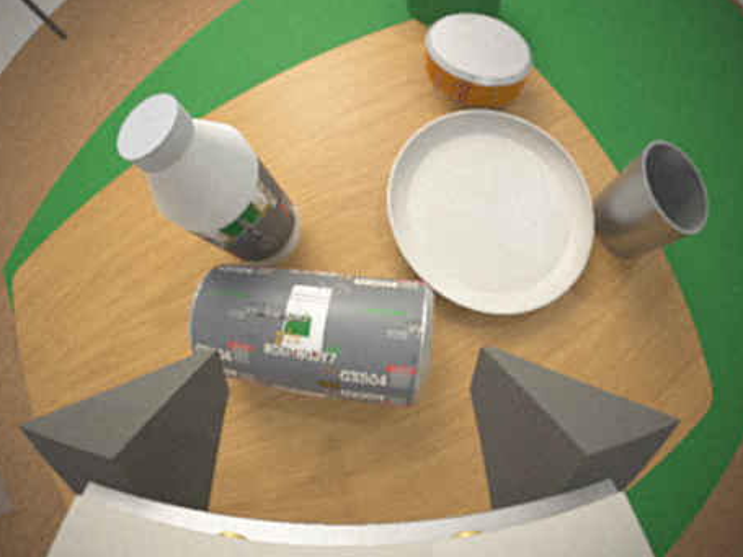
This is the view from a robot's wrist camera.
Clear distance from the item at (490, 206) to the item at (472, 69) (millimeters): 12
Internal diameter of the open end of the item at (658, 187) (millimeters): 56
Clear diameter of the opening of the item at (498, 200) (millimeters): 140
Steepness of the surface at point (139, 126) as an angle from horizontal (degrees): 0
